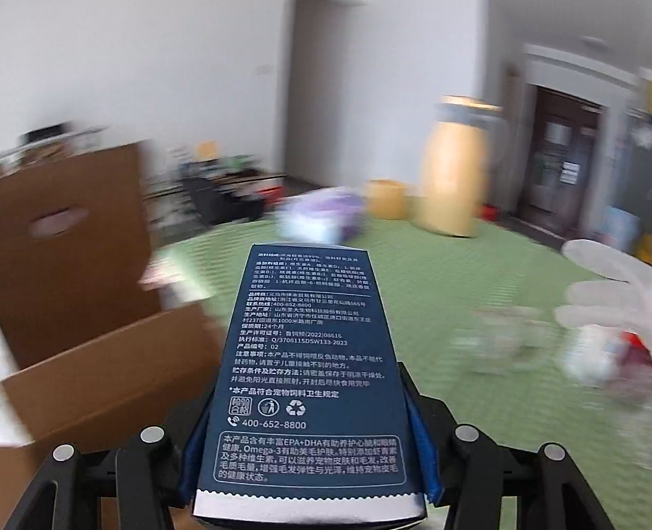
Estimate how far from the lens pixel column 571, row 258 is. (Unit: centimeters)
I'd estimate 67.3cm.

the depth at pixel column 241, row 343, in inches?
4.0in or so.

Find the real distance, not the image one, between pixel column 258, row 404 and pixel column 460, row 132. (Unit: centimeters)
68.7cm

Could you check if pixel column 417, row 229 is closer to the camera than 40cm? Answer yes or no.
no

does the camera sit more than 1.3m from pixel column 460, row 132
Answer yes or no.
no

